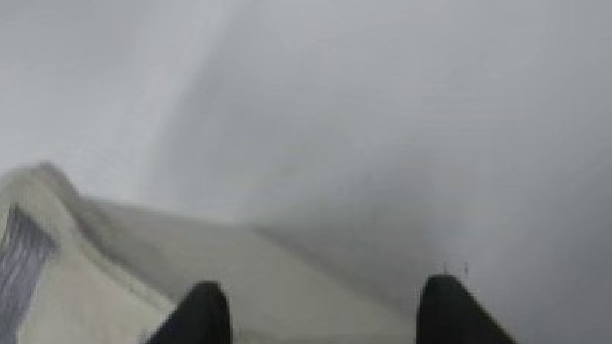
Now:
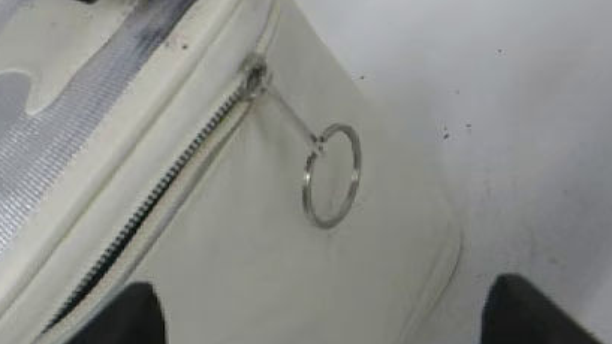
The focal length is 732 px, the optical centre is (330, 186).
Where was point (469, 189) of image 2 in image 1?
out of view
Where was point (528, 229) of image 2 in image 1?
out of view
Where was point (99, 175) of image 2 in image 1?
out of view
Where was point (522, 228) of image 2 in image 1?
out of view
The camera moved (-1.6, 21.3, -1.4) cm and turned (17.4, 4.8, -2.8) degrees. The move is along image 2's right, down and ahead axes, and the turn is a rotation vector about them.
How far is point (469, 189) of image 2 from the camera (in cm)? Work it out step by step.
In image 1: out of view, so can't triangulate
Depth ≈ 32.6 cm
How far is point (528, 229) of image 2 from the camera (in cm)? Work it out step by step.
In image 1: out of view, so can't triangulate
Depth ≈ 30.2 cm
